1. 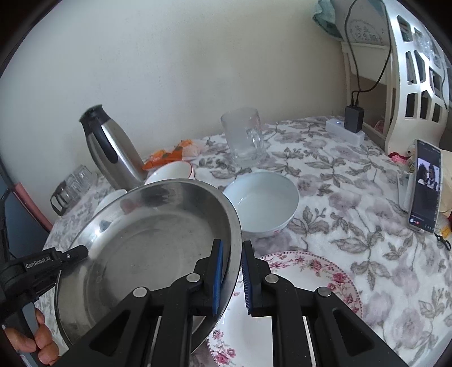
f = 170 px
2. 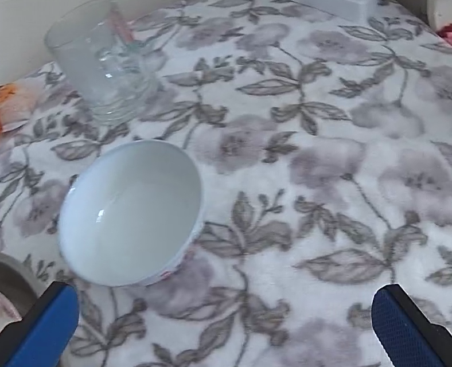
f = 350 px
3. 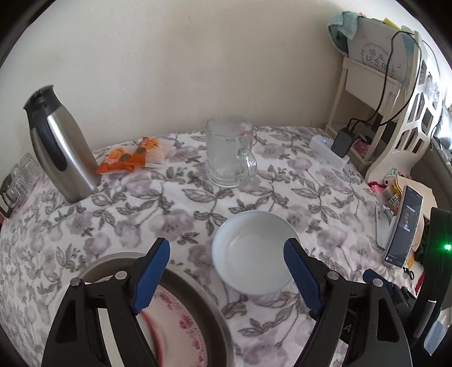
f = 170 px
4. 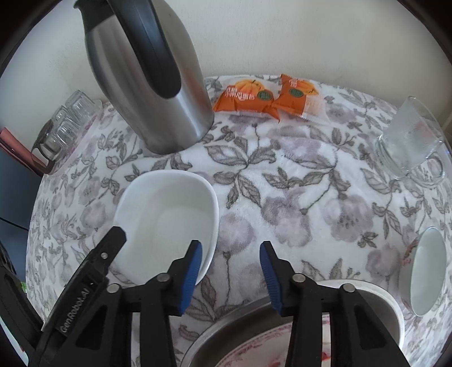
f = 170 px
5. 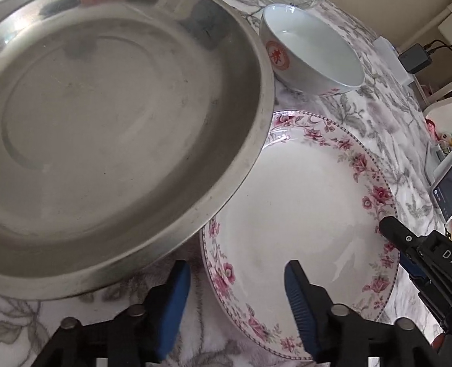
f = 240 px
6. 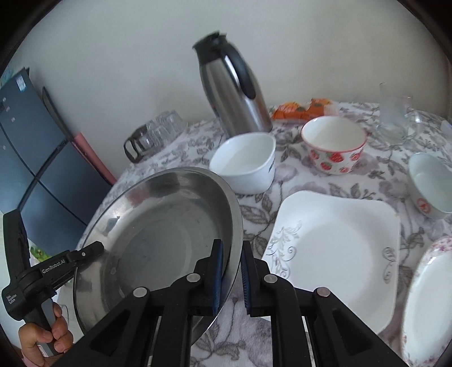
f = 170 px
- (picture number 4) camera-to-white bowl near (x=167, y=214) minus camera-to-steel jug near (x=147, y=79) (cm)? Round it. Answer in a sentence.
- Subtracting the depth of the steel jug near (x=147, y=79) from that of the white bowl near (x=167, y=214) gives 11 centimeters.
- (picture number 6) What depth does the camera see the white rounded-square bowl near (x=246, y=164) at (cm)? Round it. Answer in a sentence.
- The camera's distance to the white rounded-square bowl near (x=246, y=164) comes out to 35 centimeters.
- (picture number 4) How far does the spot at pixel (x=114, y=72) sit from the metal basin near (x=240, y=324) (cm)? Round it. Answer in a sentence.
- The actual distance between the metal basin near (x=240, y=324) and the spot at pixel (x=114, y=72) is close to 26 centimeters.
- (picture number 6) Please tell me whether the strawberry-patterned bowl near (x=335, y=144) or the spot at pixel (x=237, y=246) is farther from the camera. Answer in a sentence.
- Between the strawberry-patterned bowl near (x=335, y=144) and the spot at pixel (x=237, y=246), the more distant from the lens is the strawberry-patterned bowl near (x=335, y=144).
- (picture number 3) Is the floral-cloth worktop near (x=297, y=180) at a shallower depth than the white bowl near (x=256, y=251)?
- no
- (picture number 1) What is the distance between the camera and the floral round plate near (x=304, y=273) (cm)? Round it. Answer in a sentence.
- The range from the camera to the floral round plate near (x=304, y=273) is 19 centimeters.
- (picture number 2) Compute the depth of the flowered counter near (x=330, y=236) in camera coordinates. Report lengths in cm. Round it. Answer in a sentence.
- By my estimate, the flowered counter near (x=330, y=236) is 24 centimeters from the camera.
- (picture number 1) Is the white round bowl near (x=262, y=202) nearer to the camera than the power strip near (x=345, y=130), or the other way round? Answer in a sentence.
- In the depth comparison of the power strip near (x=345, y=130) and the white round bowl near (x=262, y=202), the closer one is the white round bowl.
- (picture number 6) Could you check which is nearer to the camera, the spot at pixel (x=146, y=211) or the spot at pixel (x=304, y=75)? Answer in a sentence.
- For the spot at pixel (x=146, y=211) versus the spot at pixel (x=304, y=75), closer to the camera is the spot at pixel (x=146, y=211).
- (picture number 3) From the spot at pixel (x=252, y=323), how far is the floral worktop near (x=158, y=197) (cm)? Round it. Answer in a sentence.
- The 3D distance between the spot at pixel (x=252, y=323) and the floral worktop near (x=158, y=197) comes to 27 centimeters.
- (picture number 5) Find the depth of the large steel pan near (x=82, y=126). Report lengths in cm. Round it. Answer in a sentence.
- The large steel pan near (x=82, y=126) sits 12 centimeters from the camera.
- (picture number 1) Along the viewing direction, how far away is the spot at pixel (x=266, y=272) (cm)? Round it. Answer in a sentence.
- In camera coordinates, the spot at pixel (x=266, y=272) has a depth of 9 centimeters.
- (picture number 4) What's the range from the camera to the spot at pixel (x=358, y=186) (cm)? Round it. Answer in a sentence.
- The spot at pixel (x=358, y=186) sits 18 centimeters from the camera.
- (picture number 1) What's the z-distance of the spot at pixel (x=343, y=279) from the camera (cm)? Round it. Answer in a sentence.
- Along the camera's viewing axis, the spot at pixel (x=343, y=279) is 16 centimeters out.
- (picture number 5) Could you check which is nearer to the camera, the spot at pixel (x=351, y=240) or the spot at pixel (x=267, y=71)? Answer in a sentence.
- Comparing how far the spot at pixel (x=351, y=240) and the spot at pixel (x=267, y=71) are from the camera, the nearer is the spot at pixel (x=267, y=71).
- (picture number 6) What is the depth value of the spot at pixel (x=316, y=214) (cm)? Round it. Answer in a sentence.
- From the lens, the spot at pixel (x=316, y=214) is about 21 centimeters away.
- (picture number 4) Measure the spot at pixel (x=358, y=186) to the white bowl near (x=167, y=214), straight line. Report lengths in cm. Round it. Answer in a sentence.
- The spot at pixel (x=358, y=186) and the white bowl near (x=167, y=214) sit about 25 centimeters from each other.
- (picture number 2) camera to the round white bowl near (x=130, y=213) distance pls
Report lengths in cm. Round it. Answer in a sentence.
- The round white bowl near (x=130, y=213) sits 27 centimeters from the camera.
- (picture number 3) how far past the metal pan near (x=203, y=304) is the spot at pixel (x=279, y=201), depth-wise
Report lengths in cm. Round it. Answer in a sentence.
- Relative to the camera, the spot at pixel (x=279, y=201) is deeper than the metal pan near (x=203, y=304) by 16 centimeters.
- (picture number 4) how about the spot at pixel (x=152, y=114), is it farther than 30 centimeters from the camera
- no
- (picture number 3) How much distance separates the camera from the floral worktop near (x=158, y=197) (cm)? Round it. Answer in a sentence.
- The depth of the floral worktop near (x=158, y=197) is 31 centimeters.
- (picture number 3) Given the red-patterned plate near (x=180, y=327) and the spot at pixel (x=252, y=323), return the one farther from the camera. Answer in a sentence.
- Of the red-patterned plate near (x=180, y=327) and the spot at pixel (x=252, y=323), the camera is farther from the spot at pixel (x=252, y=323).
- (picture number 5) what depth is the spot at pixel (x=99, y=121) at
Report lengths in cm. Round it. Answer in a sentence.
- The spot at pixel (x=99, y=121) sits 12 centimeters from the camera.
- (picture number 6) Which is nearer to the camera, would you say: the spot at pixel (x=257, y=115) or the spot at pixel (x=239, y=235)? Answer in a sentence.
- Depth-wise, of the spot at pixel (x=257, y=115) and the spot at pixel (x=239, y=235), the nearer is the spot at pixel (x=239, y=235).
